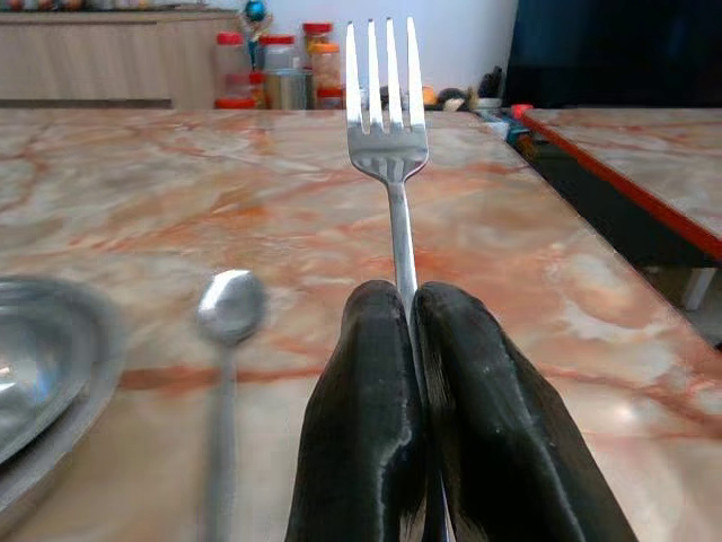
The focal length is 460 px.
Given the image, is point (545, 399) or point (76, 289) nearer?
point (545, 399)

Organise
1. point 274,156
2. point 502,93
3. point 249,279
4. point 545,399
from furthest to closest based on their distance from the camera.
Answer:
point 502,93, point 274,156, point 249,279, point 545,399

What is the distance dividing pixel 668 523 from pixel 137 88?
1.01 meters

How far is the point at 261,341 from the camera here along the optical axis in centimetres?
24.9

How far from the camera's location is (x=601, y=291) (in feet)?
1.04

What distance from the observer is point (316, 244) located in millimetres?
362

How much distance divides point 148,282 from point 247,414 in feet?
0.48

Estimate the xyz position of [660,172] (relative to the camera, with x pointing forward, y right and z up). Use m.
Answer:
(0.558, 0.368, 0.116)

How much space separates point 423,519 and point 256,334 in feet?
0.65

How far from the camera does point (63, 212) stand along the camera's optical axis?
40.8 cm

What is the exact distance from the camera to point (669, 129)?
798 millimetres

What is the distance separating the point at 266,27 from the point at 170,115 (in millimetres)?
693

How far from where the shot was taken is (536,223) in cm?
41.6

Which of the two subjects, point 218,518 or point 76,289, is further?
point 76,289

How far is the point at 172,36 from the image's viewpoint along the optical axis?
2.827 feet

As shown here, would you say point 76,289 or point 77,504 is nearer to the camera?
point 77,504

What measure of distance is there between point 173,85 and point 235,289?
29.70 inches

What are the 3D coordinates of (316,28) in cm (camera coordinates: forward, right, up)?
(124.5, -12.3, 65.1)

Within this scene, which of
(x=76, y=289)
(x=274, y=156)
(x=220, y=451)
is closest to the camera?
(x=220, y=451)

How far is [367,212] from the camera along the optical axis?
1.384 feet

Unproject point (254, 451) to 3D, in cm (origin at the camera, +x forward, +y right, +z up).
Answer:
(18.8, -4.4, -7.6)

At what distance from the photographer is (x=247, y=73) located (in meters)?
1.11

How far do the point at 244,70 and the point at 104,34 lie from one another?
0.33m
